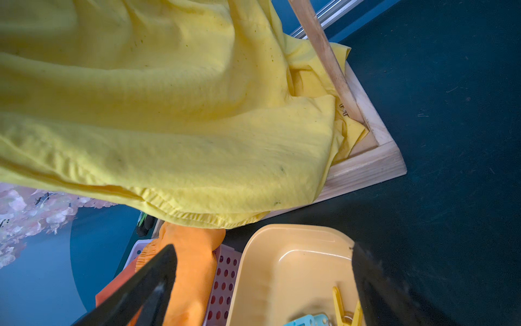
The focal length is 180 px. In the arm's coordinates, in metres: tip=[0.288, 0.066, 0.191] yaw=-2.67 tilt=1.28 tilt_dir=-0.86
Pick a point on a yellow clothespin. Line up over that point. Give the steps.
Yellow clothespin: pixel (339, 308)
Going straight down, the gripper lands at: (364, 296)
Error right in the picture: about -0.027 m
Error up in the picture: about -0.009 m
Picture right, in the arm's axes = (cos(yaw), sin(yaw)) = (cos(-2.67), sin(-2.67)) = (-0.891, -0.454)
Picture up, in the arm's axes = (-sin(yaw), cos(yaw)) = (0.454, -0.891)
Move = error right * picture right + error up * picture up = -0.027 * (-0.891, -0.454) + (-0.009) * (0.454, -0.891) = (0.020, 0.020) m
Target = tip + move = (0.288, 0.066) + (0.020, 0.020) = (0.308, 0.086) m
Length of the move = sqrt(0.020^2 + 0.020^2) = 0.028 m
Lined up before the move (within 0.02 m)? 0.028 >= 0.02, so no
